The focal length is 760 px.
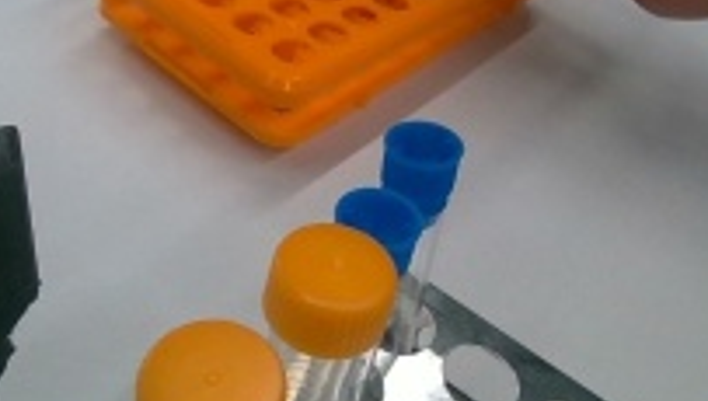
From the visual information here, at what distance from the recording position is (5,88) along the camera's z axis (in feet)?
1.045

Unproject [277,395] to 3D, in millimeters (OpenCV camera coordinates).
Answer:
(-11, 26, 105)

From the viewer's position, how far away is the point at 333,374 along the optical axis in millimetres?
130

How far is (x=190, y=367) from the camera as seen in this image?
0.104 m

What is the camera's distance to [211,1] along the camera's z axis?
32.0cm

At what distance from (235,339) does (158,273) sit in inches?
6.81

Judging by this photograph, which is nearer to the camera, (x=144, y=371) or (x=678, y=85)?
(x=144, y=371)

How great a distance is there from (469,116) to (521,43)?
0.085m

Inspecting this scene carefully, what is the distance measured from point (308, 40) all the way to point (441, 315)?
0.499 ft

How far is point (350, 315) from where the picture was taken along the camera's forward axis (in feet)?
0.388

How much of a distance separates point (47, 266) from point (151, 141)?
2.94 inches

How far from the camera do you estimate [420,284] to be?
195 mm

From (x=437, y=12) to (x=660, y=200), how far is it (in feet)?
0.453

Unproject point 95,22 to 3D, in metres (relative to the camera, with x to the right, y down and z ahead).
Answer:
(-0.127, -0.088, 0.363)

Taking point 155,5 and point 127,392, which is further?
point 155,5

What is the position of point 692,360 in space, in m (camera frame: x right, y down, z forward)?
(0.130, 0.061, 0.302)

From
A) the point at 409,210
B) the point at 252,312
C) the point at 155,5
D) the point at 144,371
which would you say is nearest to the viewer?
the point at 144,371

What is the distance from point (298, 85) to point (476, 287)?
105 mm

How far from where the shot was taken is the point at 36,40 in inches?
13.55

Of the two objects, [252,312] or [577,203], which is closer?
[252,312]

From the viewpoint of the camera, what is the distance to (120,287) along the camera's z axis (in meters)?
0.266

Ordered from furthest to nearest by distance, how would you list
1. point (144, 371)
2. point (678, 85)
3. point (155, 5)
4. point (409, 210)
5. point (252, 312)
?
point (678, 85)
point (155, 5)
point (252, 312)
point (409, 210)
point (144, 371)

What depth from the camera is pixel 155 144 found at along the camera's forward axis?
0.316 meters
